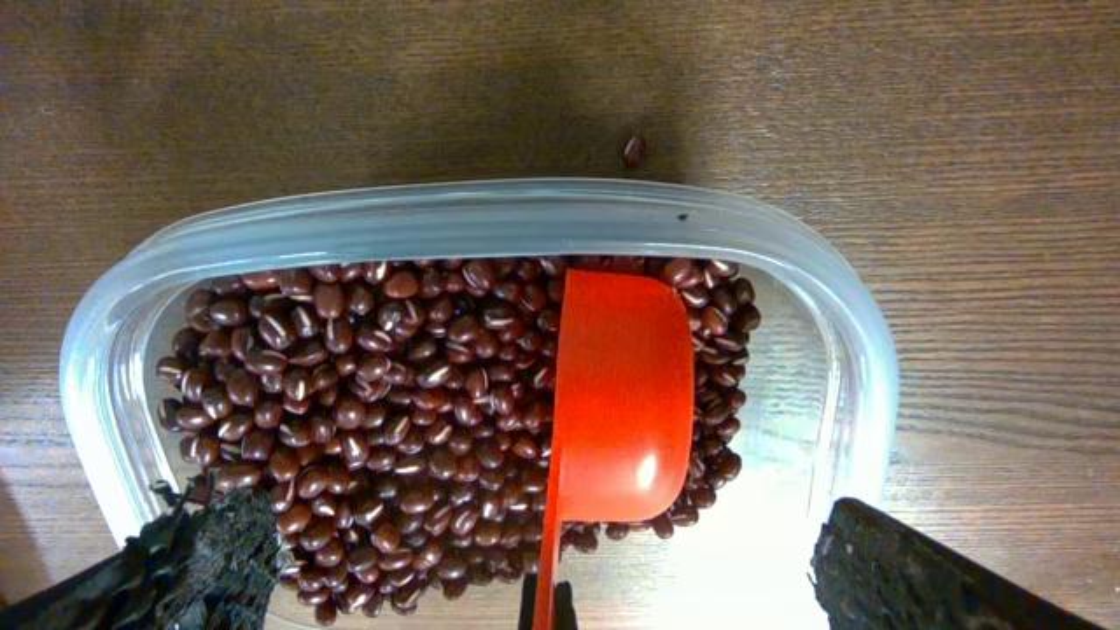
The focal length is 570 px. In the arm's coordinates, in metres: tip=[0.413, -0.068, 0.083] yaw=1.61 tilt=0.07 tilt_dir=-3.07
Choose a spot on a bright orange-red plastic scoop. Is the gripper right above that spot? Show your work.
Bright orange-red plastic scoop: pixel (623, 356)
Where the gripper would land: (555, 458)
Error right in the image ≈ 0.014 m
Error up in the image ≈ 0.018 m
Image right, in the arm's axes = (cos(yaw), sin(yaw)) = (cos(1.61), sin(1.61)) = (-0.039, 0.999)
Image up, in the arm's axes = (-sin(yaw), cos(yaw)) = (-0.999, -0.039)
Move = error right × image right + error up × image up = 0.014 × (-0.039, 0.999) + 0.018 × (-0.999, -0.039) = (-0.019, 0.013) m
Goal = tip + move = (0.413, -0.068) + (-0.019, 0.013) = (0.394, -0.055) m
Length of the move = √((-0.019)² + 0.013²) = 0.023 m
Lined up (within 0.02 m)? 0.023 ≥ 0.02, so no
